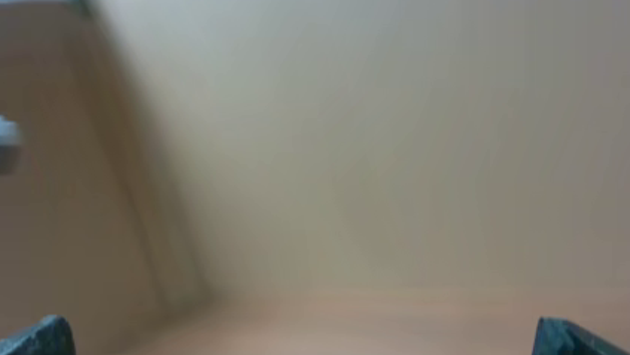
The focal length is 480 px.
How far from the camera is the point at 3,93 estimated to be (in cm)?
92.3

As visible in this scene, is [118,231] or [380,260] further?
[118,231]

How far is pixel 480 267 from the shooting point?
69.6 cm

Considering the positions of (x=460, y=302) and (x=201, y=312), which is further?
(x=201, y=312)

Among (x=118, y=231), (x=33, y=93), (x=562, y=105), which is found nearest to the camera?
(x=562, y=105)

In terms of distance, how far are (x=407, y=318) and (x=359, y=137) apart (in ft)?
0.924

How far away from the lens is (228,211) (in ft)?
3.379

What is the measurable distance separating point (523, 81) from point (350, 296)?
1.570 feet

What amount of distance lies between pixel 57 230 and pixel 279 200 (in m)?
0.449

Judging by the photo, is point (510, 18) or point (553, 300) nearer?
point (510, 18)

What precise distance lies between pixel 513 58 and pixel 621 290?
30.8 centimetres

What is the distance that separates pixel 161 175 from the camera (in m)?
1.157

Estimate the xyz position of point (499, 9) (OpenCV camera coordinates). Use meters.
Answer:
(0.222, -0.202, 0.575)

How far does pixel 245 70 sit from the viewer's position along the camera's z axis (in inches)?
34.52

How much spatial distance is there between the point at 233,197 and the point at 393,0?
531mm

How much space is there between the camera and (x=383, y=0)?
0.664 m

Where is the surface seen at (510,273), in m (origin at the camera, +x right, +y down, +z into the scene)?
(0.270, 0.132, 0.670)

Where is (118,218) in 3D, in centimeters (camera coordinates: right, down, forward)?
(-42.7, 8.8, 104.7)

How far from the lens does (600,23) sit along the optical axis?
51.5 cm

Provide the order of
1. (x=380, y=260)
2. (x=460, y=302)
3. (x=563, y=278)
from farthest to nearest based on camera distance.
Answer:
(x=380, y=260) → (x=460, y=302) → (x=563, y=278)

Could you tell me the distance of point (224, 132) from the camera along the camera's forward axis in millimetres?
966

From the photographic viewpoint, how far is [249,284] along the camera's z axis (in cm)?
105.9

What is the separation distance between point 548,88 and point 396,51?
20.8cm
